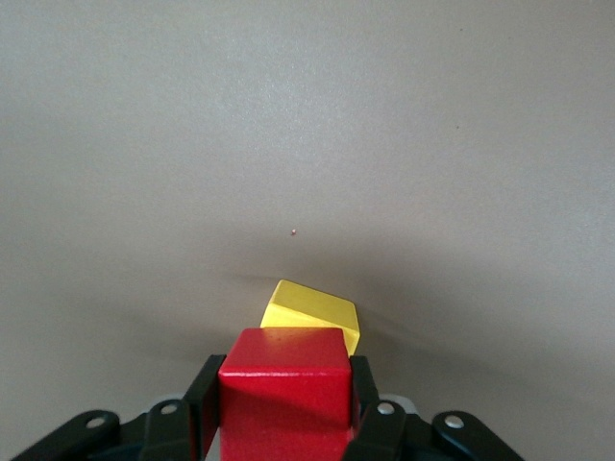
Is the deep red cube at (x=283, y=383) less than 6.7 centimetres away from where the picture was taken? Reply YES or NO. NO
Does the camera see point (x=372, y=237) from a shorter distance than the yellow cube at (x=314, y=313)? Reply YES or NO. NO
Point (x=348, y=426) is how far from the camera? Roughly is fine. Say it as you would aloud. fourteen centimetres
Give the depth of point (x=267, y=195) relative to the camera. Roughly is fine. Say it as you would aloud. twenty-three centimetres
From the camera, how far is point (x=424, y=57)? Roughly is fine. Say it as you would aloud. twenty-one centimetres
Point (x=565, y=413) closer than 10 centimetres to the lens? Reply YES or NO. NO
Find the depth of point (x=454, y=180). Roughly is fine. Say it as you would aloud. twenty-two centimetres
